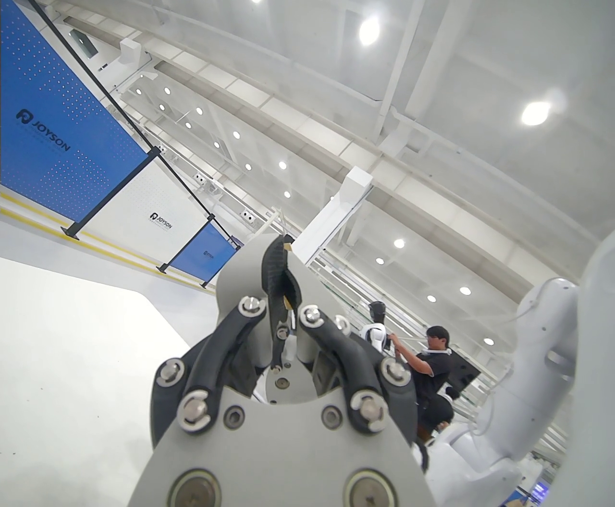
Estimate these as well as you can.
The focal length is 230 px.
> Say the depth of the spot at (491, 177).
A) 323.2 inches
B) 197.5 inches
B
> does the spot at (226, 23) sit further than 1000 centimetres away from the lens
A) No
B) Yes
A
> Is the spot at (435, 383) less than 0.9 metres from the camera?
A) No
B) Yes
A
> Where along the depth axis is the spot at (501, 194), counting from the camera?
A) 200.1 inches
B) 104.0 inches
A
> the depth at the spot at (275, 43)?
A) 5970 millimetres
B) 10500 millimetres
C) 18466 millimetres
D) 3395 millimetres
A
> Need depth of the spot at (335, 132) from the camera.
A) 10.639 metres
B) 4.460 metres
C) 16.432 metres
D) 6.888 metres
D
